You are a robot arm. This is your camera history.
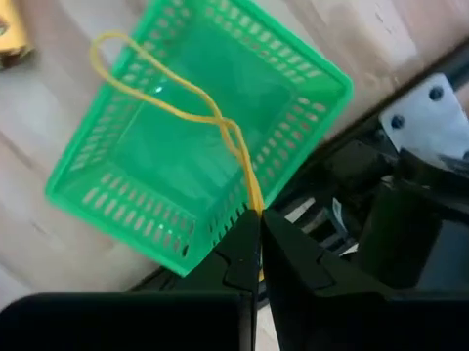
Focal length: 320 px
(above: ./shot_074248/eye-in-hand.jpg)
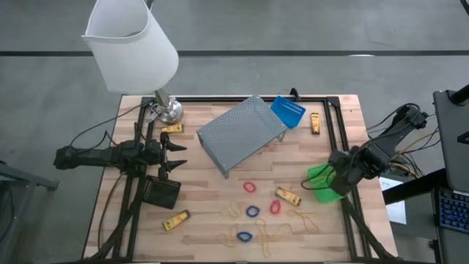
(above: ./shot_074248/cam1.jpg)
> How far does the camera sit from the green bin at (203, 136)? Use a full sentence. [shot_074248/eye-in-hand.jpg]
The green bin at (203, 136) lies at roughly 23.1 centimetres from the camera.
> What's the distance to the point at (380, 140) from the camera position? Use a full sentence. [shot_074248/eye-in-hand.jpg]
The depth at the point at (380, 140) is 20.3 centimetres.
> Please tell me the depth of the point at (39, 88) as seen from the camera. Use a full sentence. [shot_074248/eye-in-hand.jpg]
The distance from the camera to the point at (39, 88) comes out to 21.7 centimetres.
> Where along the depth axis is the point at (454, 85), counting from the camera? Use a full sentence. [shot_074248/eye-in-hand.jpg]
The camera is separated from the point at (454, 85) by 21.1 centimetres.
